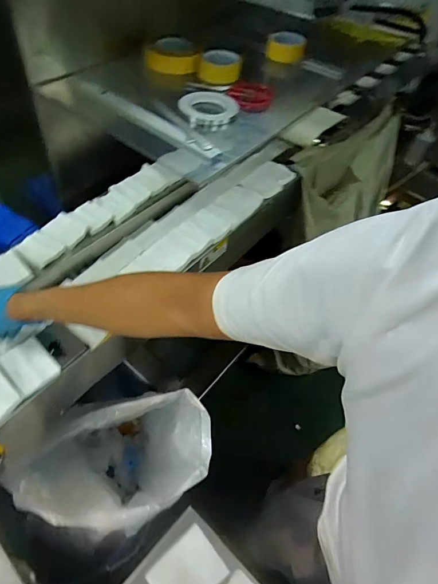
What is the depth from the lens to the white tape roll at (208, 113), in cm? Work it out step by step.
Opposite edges: (177, 103), (239, 112)
Real size across the view ≈ 12.7 cm
Apparent size = sqrt((239 - 177)^2 + (112 - 103)^2) = 63 px
Focal length ≈ 360 px
Depth = focal length * real size / apparent size = 360 * 12.7 / 63 = 72.6 cm
